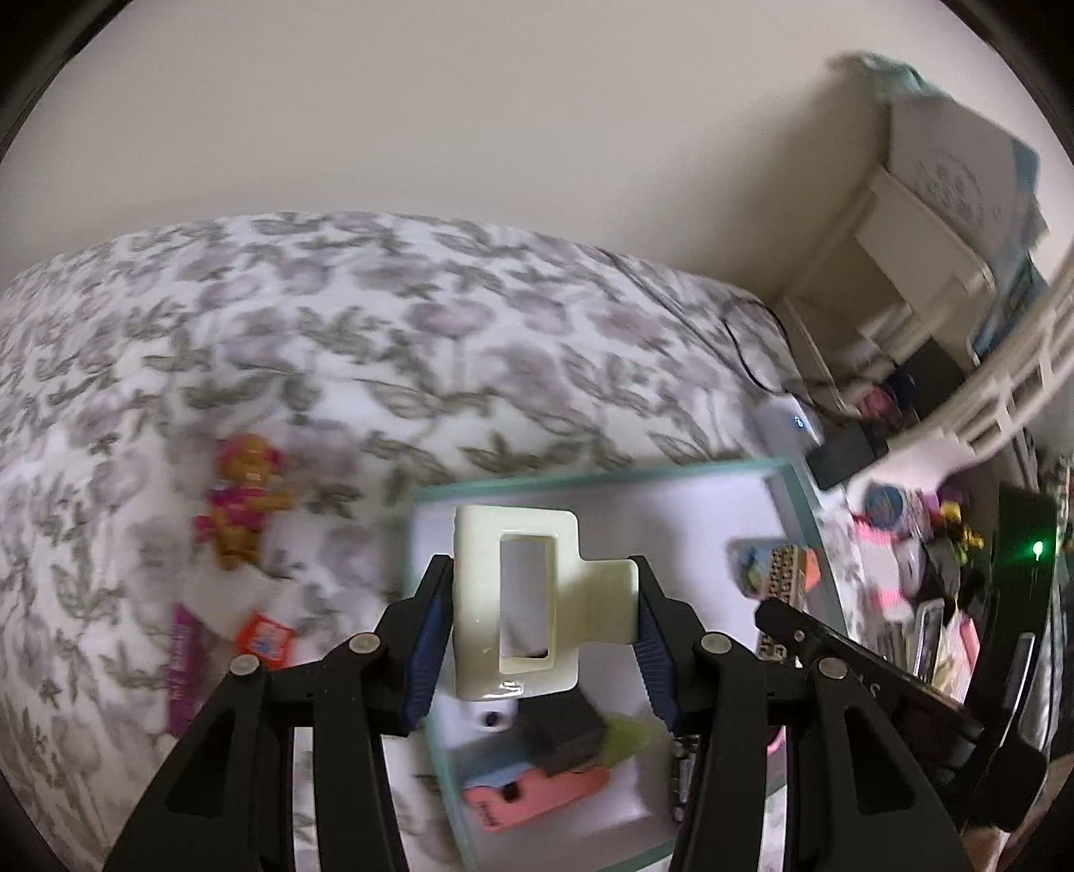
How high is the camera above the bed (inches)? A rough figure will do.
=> 9
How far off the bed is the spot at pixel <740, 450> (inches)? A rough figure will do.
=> 0
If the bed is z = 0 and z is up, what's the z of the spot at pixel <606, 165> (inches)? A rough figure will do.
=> 3
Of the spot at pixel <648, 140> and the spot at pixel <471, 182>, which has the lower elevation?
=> spot at pixel <471, 182>
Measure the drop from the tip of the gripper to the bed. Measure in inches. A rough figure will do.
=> 4
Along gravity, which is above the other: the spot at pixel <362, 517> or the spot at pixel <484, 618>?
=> spot at pixel <484, 618>
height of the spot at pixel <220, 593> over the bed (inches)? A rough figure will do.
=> 1
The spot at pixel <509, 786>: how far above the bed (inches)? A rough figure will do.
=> 1
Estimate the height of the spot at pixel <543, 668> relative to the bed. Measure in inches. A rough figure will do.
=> 5
